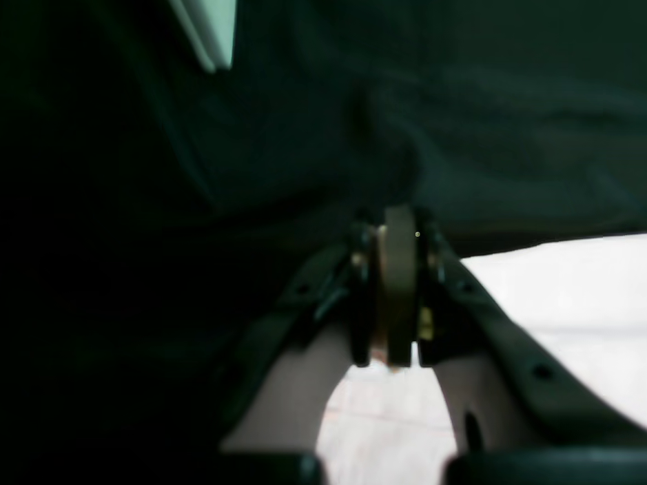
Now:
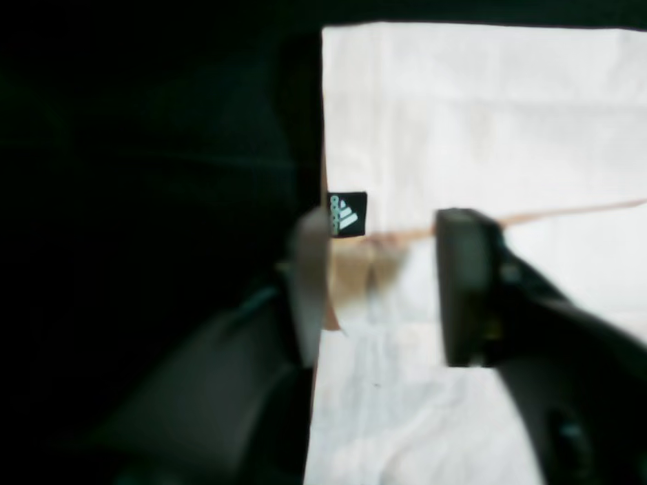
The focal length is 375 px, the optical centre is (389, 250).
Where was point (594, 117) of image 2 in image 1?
hidden
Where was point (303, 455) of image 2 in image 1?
out of view
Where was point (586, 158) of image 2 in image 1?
hidden
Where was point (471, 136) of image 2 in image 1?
[405, 377]
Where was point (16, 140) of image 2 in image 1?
[78, 367]
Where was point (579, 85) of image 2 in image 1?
hidden
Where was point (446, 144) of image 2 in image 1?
[389, 382]
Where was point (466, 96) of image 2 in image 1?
hidden
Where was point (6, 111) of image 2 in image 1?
[77, 347]
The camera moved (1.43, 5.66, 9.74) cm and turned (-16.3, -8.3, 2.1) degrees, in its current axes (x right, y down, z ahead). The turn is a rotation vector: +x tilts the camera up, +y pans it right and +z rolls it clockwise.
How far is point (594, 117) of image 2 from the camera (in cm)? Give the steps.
Match in image 1: hidden, so can't triangulate
Estimated depth ≈ 15.4 cm
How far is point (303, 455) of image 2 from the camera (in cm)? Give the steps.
Match in image 1: out of view, so can't triangulate
Estimated depth ≈ 18.7 cm
